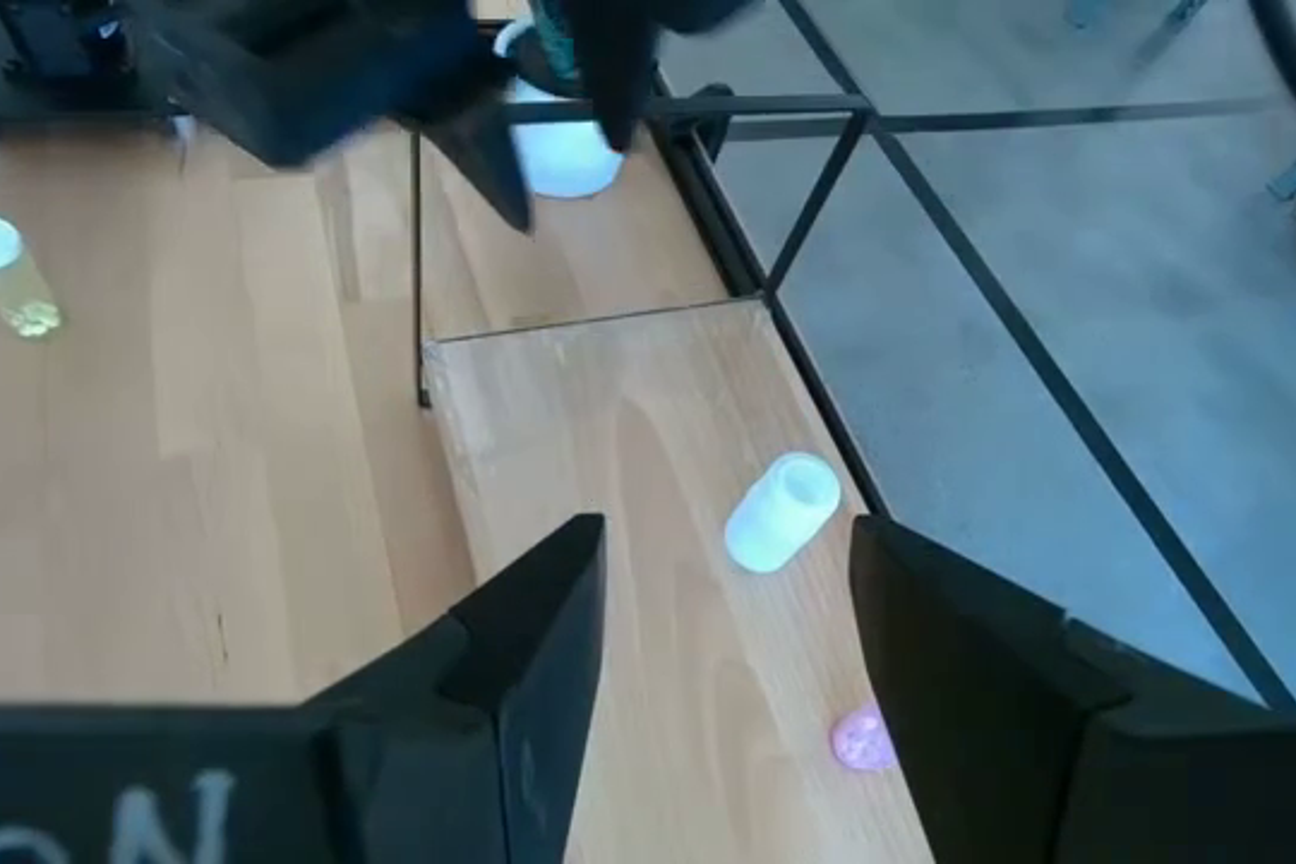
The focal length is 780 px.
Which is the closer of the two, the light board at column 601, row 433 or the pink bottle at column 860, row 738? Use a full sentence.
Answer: Between the light board at column 601, row 433 and the pink bottle at column 860, row 738, the one more in the foreground is the pink bottle.
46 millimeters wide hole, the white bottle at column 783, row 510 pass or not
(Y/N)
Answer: Y
